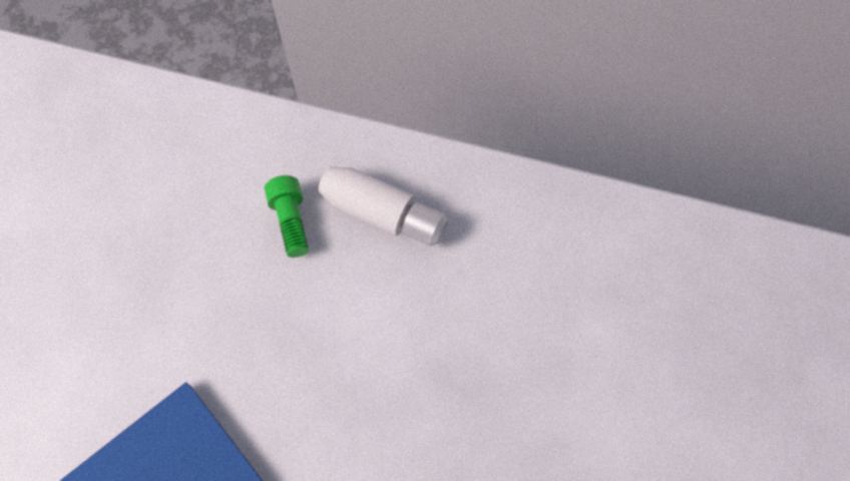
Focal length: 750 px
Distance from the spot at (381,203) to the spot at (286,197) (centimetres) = 3 centimeters
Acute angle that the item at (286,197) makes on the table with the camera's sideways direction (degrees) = 74°
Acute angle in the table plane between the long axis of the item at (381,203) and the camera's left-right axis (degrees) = 26°
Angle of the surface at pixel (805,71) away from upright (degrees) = 0°
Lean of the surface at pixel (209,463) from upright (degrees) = 90°
